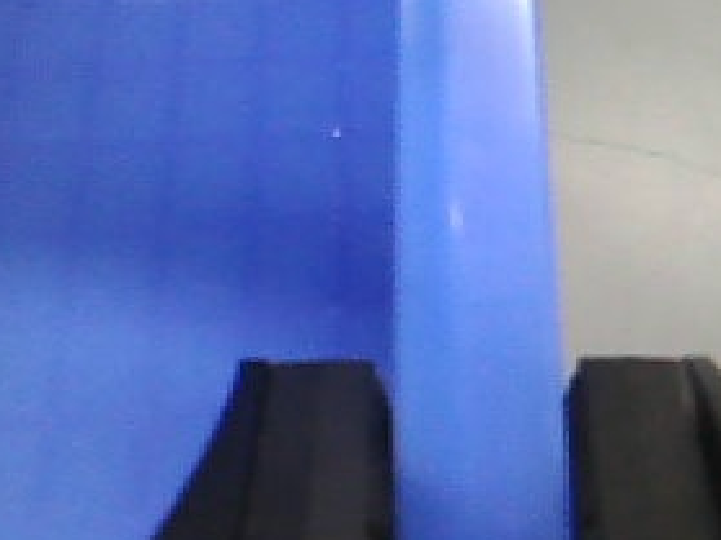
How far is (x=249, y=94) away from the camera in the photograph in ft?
1.027

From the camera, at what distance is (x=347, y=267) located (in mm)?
296

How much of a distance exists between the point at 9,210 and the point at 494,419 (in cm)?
21.4

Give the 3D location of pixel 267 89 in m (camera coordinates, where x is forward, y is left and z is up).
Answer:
(0.313, 0.023, 0.044)

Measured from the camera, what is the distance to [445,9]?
14.5cm

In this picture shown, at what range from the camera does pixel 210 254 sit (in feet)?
0.984

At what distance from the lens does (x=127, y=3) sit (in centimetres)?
32.2

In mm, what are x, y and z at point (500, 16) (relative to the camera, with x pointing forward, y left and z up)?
(144, -16, 29)

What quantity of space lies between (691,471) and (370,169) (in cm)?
20.8

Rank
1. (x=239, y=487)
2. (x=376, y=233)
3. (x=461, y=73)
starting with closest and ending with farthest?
1. (x=239, y=487)
2. (x=461, y=73)
3. (x=376, y=233)

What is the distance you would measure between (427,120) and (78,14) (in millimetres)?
206

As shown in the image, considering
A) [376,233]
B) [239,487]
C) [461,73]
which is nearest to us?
[239,487]

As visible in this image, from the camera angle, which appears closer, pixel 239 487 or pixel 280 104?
pixel 239 487

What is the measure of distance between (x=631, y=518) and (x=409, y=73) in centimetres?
6.5

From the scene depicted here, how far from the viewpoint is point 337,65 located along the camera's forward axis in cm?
31.4

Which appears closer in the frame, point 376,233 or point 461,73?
point 461,73

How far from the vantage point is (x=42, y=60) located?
322 mm

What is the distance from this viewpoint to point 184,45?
0.318m

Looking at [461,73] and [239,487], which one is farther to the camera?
[461,73]

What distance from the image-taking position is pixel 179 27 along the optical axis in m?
0.320

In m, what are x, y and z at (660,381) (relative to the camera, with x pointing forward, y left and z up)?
(0.113, -0.026, -0.010)

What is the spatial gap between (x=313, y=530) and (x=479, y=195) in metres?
0.047

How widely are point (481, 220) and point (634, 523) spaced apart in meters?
0.042
